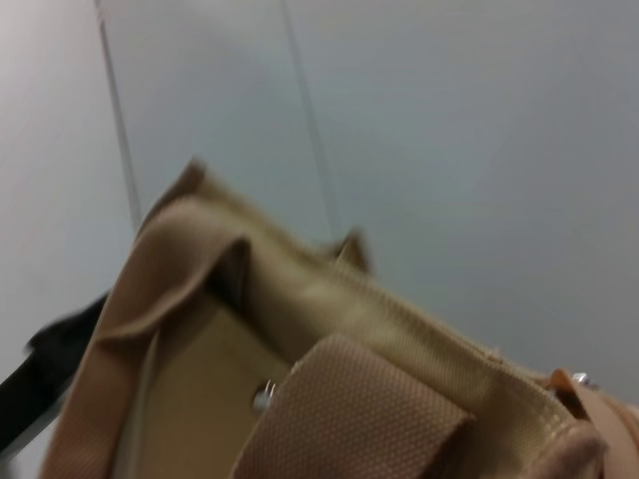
Input: Has the spot at (334, 217) got more than 30 centimetres of space between it and the camera? (Y/N)
Output: Y
Input: From this vantage point, how far off is the spot at (459, 169)? Round it.
Output: 60 centimetres
Input: Can you tell me which is farther away, the spot at (40, 303) or the spot at (393, 271)?
Output: The spot at (40, 303)
Input: The spot at (140, 71) from the spot at (459, 169), distance? Round it.
Output: 59 centimetres
Input: closer one? the spot at (140, 71) / the spot at (301, 113)
Output: The spot at (301, 113)
Input: How far apart, point to point, are the spot at (375, 181) and the spot at (393, 271)? Round it.
Output: 10 centimetres
Input: Find the distance between the spot at (375, 181) and the camera. Round it.
Output: 67 centimetres
